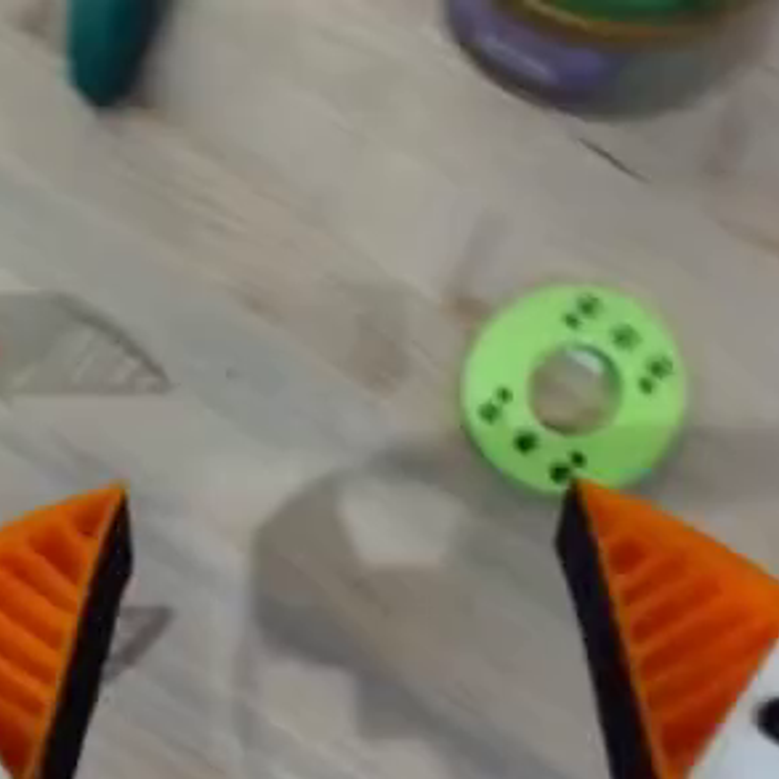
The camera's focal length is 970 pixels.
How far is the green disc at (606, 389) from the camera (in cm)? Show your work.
Physical span ≈ 8.9 cm
Edges: (463, 389), (687, 389)
Apparent span = 687 − 463 = 224 px
Distance from the camera = focal length × physical span / apparent span = 970 × 8.9 / 224 = 38.5 cm
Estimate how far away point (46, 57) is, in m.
0.43
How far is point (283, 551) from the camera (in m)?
0.43
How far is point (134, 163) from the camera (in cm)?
43.0
